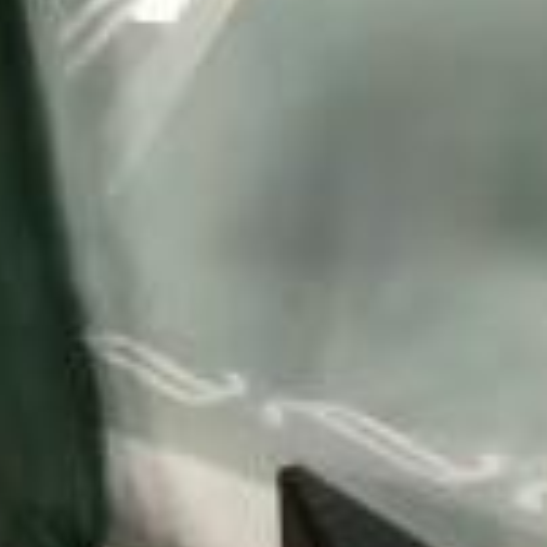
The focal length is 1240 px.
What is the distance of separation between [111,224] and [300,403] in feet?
0.13

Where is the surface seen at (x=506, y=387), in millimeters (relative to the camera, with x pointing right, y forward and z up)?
(30, 165, -15)

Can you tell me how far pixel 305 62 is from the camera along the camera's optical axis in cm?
14.0

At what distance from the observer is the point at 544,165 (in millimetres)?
137

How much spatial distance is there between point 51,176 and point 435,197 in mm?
57

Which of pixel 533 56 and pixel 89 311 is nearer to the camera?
pixel 533 56

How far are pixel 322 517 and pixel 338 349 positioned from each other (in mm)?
24

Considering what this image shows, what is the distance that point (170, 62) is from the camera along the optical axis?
148 millimetres

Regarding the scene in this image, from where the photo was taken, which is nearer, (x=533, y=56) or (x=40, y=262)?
(x=533, y=56)

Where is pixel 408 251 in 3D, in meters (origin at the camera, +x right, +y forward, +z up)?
(0.016, 0.155, 0.003)

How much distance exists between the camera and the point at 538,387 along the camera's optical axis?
16.3 cm

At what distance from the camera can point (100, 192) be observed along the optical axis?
0.17 metres

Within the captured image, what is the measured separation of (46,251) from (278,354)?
39 mm

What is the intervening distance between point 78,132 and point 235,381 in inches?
1.91

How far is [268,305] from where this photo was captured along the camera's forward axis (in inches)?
6.83

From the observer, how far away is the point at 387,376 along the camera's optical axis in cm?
17.4

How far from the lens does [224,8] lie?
0.14 metres

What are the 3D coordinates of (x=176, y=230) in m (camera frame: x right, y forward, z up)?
(-0.013, 0.170, 0.006)

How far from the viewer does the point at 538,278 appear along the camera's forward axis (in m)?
0.15
